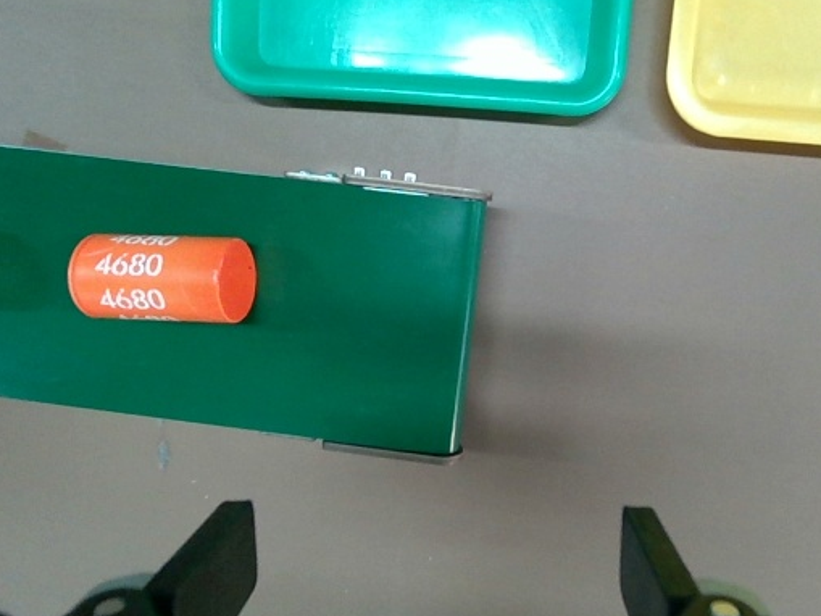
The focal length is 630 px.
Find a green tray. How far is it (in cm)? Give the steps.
Location: (465, 5)
Endpoints: (213, 9), (629, 9)
Size in pixels = 629 - 213 = 416 px
Physical size: about 25.1 cm
Depth = focal length * physical size / size in pixels = 630 * 25.1 / 416 = 38.0 cm
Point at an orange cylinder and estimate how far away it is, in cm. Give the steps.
Location: (123, 276)
Endpoints: (160, 319), (163, 235)
Size in pixels = sqrt((163 - 160)^2 + (319 - 235)^2) = 84 px
Physical size: about 4.4 cm
Depth = focal length * physical size / size in pixels = 630 * 4.4 / 84 = 33.0 cm
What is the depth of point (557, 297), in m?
0.42
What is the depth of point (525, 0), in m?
0.39
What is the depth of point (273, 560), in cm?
45.7
